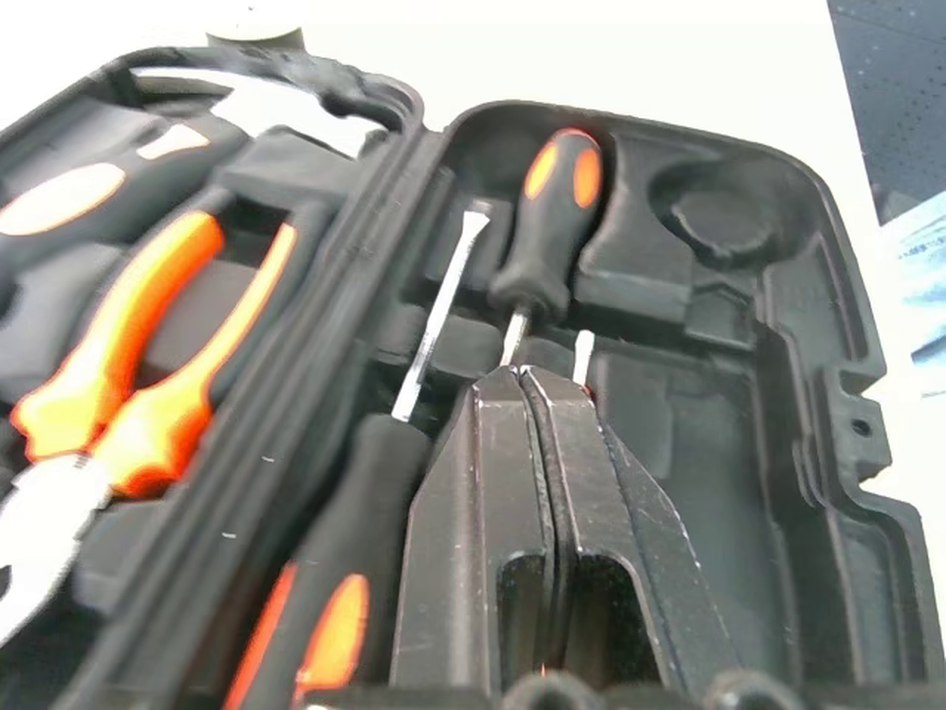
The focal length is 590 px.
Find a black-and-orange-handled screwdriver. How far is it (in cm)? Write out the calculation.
Pixel: (559, 195)
Edges: (513, 238), (573, 257)
Size in pixels = sqrt((573 - 513)**2 + (257 - 238)**2) = 63 px
Physical size ~ 2.1 cm
Depth = focal length * physical size / size in pixels = 590 * 2.1 / 63 = 19.7 cm
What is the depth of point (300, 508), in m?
0.130
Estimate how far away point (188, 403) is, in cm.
13.9
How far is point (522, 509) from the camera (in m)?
0.061
